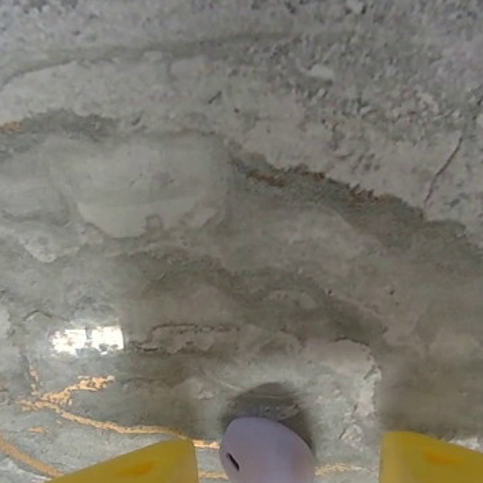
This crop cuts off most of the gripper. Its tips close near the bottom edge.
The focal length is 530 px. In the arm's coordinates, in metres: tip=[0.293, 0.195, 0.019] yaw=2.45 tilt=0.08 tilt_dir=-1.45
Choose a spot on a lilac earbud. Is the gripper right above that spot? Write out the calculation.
Lilac earbud: pixel (267, 461)
Spot straight below the gripper: (288, 460)
Offset right in the image ≈ -0.003 m
Offset up in the image ≈ 0.002 m
Image right, in the arm's axes = (cos(yaw), sin(yaw)) = (cos(2.45), sin(2.45)) = (-0.770, 0.638)
Image up, in the arm's axes = (-sin(yaw), cos(yaw)) = (-0.638, -0.770)
Move = offset right · image right + offset up · image up = -0.003 · (-0.770, 0.638) + 0.002 · (-0.638, -0.770) = (0.001, -0.003) m
Goal = tip + move = (0.293, 0.195) + (0.001, -0.003) = (0.294, 0.192) m
Length of the move = √(0.001² + (-0.003)²) = 0.003 m
Lined up (within 0.02 m)? 0.003 < 0.02, so yes
